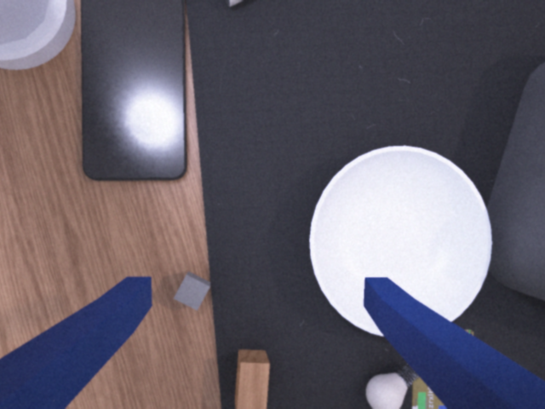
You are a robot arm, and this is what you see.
[request] Along the viewing direction, how far away is the cube at pixel x=192, y=290? Roughly is fine. Answer in a sentence.
[reply] It's 0.30 m away.
[request] Camera distance of the block at pixel x=252, y=379? Roughly is fine. Tell me briefly.
[reply] About 0.30 m from the camera.
[request] Tell me the distance from the viewpoint to the bowl at pixel x=401, y=233. Roughly is fine. Tell me briefly.
[reply] 0.34 m or so.
